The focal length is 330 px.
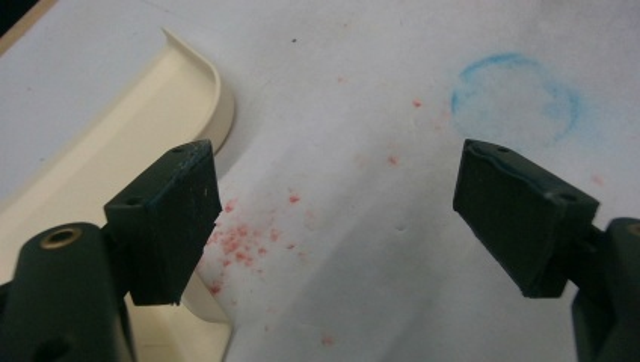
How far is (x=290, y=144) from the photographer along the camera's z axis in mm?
158

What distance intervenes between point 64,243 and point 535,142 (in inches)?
5.84

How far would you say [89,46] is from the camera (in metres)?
0.256

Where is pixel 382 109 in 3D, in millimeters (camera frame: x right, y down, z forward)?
(29, -33, 150)

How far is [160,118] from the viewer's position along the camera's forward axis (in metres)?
0.192

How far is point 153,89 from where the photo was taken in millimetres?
204

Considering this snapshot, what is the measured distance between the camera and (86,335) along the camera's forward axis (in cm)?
4.7

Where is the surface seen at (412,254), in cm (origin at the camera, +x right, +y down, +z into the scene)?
(3.4, 2.7, 12.1)

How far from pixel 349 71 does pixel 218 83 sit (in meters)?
0.065

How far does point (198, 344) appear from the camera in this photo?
130 millimetres

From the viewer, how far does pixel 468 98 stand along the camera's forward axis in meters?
0.139

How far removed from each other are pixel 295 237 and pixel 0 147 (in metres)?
0.246

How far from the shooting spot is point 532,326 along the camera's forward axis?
0.102 m

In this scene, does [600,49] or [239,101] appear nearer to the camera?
[600,49]

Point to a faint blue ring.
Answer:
(518, 94)

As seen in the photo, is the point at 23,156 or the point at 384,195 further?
the point at 23,156

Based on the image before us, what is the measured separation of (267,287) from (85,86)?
8.33 inches

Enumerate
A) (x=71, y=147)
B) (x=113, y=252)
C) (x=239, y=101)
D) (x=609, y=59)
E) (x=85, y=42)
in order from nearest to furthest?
1. (x=113, y=252)
2. (x=609, y=59)
3. (x=239, y=101)
4. (x=71, y=147)
5. (x=85, y=42)
